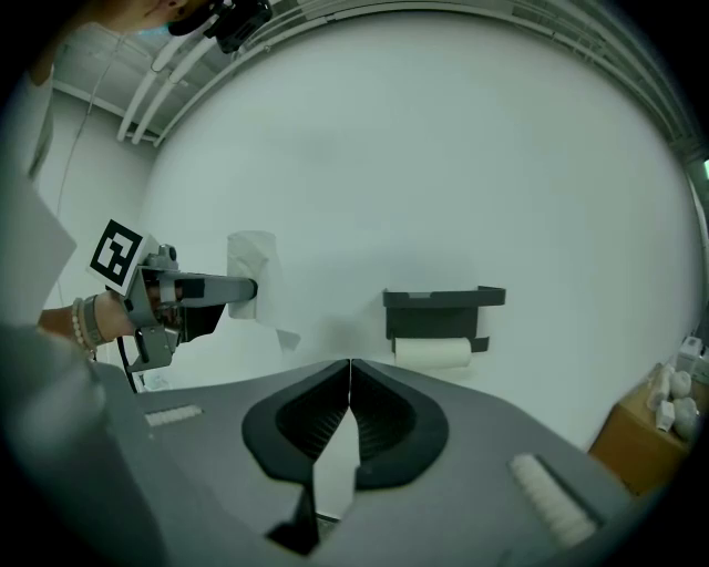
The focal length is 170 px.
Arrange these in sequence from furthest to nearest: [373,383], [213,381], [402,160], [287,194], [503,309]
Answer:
[213,381] > [287,194] > [402,160] > [503,309] > [373,383]

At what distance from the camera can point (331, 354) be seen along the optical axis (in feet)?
1.049

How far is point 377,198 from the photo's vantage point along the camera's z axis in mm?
299

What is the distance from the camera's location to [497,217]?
0.799 ft

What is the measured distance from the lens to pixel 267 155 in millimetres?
363

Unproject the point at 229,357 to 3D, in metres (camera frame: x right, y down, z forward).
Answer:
(-0.361, 0.221, 0.392)

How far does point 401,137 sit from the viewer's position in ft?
0.932

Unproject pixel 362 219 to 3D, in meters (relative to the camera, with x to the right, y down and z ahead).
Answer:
(0.015, -0.115, 0.306)

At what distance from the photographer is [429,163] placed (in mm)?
273

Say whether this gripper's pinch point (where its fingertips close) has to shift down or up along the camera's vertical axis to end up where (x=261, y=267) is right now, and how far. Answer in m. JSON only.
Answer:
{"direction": "up", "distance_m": 0.068}

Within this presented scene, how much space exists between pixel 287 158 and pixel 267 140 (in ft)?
0.437

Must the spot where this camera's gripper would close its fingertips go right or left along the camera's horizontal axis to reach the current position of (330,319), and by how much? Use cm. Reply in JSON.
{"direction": "left", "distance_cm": 4.1}

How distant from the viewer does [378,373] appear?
0.276 ft

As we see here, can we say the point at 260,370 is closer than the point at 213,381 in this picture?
Yes

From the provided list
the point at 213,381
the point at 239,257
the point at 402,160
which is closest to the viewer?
the point at 239,257

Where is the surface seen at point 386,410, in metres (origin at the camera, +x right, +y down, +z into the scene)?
(0.015, 0.063, 0.069)

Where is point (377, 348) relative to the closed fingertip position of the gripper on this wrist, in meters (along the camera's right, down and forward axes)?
(0.048, 0.074, 0.192)

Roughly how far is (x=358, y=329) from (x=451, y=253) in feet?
0.717

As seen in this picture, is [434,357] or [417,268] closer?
[434,357]

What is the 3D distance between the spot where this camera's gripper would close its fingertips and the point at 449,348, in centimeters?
15.2

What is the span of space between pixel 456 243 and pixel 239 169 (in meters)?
0.597

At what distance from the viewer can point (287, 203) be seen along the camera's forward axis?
0.345 meters

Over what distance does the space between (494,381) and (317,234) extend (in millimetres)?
462

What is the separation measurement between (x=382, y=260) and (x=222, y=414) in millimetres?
287

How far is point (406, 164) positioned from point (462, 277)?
0.241 metres

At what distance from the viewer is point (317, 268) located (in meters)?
0.327

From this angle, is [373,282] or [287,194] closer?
[373,282]
